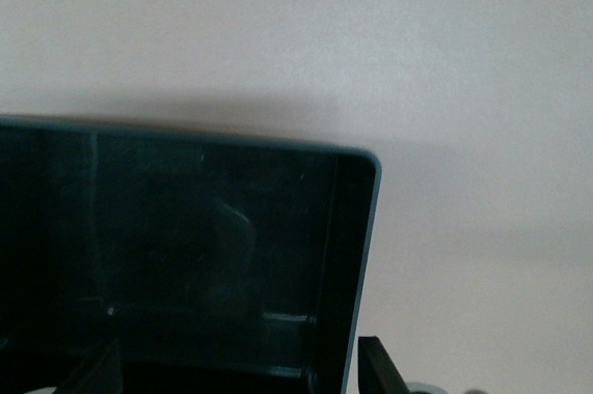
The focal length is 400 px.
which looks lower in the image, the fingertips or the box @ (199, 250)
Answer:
The fingertips.
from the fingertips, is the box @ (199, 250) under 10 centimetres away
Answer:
No.
